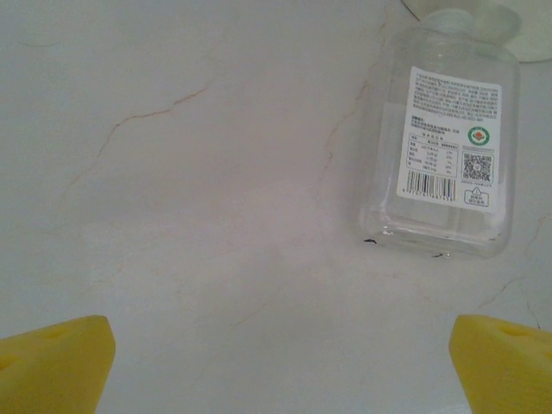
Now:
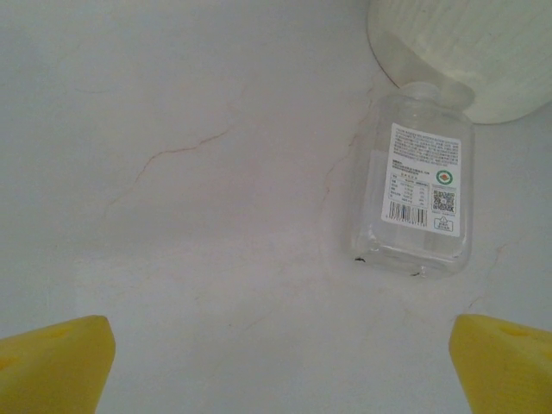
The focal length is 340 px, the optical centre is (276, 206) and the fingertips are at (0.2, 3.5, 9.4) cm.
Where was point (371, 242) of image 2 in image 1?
[384, 224]
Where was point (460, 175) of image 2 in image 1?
[499, 132]
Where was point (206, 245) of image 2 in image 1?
[187, 226]
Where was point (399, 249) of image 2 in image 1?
[420, 231]
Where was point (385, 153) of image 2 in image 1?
[401, 108]
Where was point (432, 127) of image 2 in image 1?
[464, 69]
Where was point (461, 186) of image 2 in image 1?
[501, 147]
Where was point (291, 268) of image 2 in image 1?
[288, 252]
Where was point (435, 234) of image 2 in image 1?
[466, 210]
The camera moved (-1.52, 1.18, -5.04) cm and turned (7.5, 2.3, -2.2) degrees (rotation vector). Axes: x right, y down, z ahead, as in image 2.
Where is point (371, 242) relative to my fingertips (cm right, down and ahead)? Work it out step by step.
In image 1: (384, 224)
Lens distortion: small
Corrected for the turn = (384, 224) rotated by (-7.5, -2.3, 2.2) degrees = (369, 273)
Shift in y = 273 - 242 = 31 px
Pixels from centre = 273 - 206 = 67 px
Depth = (focal length × move down - pixels from centre × move ahead) / shift = (340 × 1.18 - 67 × (-5.04)) / 31 = (401.2 - (-337.68)) / 31 = 738.88 / 31 = 23.8 cm
Right of the camera = (x - centre x) × depth / focal length = (371 - 276) × 23.8 / 340 = 6.7 cm
Down from the camera = (y - centre y) × depth / focal length = (242 - 206) × 23.8 / 340 = 2.5 cm
From the fingertips = (right, down, depth) - fingertips = (6.7, 2.5, 23.8) - (0.2, 3.5, 9.4) = (6.5, -1.0, 14.4) cm
If I closed now, would that point be between the fingertips? no
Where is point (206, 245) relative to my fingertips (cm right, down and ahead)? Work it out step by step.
In image 1: (187, 226)
Lens distortion: small
Corrected for the turn = (187, 226) rotated by (-7.5, -2.3, 2.2) degrees = (169, 268)
Shift in x = 169 - 206 = -37 px
Pixels from centre = 169 - 276 = -107 px
Depth = (focal length × move right - pixels from centre × move ahead) / shift = (340 × (-1.52) - (-107) × (-5.04)) / (-37) = (-516.8 - 539.28) / (-37) = -1056.08 / (-37) = 28.5 cm
Right of the camera = (x - centre x) × depth / focal length = (206 - 276) × 28.5 / 340 = -5.9 cm
Down from the camera = (y - centre y) × depth / focal length = (245 - 206) × 28.5 / 340 = 3.3 cm
From the fingertips = (right, down, depth) - fingertips = (-5.9, 3.3, 28.5) - (0.2, 3.5, 9.4) = (-6.1, -0.2, 19.1) cm
If I closed now, would that point be between the fingertips? no
